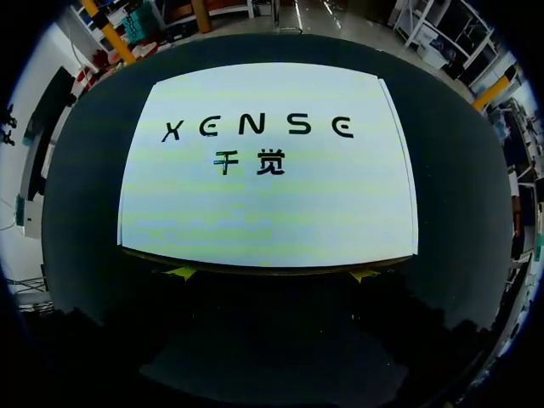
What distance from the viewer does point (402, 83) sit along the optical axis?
150 mm

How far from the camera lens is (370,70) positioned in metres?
0.152

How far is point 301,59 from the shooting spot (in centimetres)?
15.5

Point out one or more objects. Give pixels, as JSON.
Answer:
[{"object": "white printed cardboard box", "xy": [268, 195]}]

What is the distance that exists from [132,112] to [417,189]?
328mm

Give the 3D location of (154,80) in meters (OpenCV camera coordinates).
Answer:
(-0.161, -0.161, 0.161)

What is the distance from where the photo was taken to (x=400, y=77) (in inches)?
6.01

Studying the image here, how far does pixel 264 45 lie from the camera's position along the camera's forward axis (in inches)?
6.38

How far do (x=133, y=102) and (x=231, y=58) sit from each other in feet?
0.467

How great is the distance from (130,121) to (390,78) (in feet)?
1.071

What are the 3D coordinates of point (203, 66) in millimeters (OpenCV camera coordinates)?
(-83, -159, 159)

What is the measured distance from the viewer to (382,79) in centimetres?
15.0

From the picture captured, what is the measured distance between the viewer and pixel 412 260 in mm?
117

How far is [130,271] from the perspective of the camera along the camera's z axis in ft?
0.395
